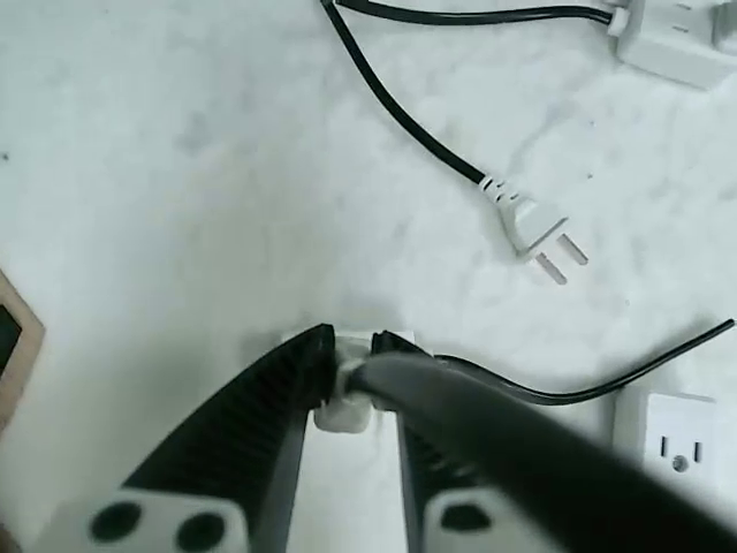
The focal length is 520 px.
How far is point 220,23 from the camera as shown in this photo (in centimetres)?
22.5

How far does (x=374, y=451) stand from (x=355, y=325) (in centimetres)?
4.7

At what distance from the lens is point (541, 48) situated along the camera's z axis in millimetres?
234

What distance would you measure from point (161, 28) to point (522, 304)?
191 mm

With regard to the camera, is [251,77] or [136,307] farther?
[251,77]

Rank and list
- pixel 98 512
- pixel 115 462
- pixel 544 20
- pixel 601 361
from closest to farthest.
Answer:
pixel 98 512
pixel 115 462
pixel 601 361
pixel 544 20

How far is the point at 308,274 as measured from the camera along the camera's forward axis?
8.01 inches

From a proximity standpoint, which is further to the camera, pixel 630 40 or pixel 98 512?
pixel 630 40

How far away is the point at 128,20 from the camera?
0.222 m

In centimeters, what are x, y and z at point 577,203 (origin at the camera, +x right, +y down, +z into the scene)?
(8.3, -3.1, 21.9)

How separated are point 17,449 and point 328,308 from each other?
119 millimetres

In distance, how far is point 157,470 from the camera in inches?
3.29

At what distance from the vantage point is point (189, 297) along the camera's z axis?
0.198 metres

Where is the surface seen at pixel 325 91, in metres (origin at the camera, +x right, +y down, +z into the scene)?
(-0.023, -0.079, 0.222)

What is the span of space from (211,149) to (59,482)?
134mm

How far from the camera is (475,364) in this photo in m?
0.201

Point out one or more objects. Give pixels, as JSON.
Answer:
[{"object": "white plug", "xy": [335, 414]}]

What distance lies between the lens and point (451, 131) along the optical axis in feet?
0.728
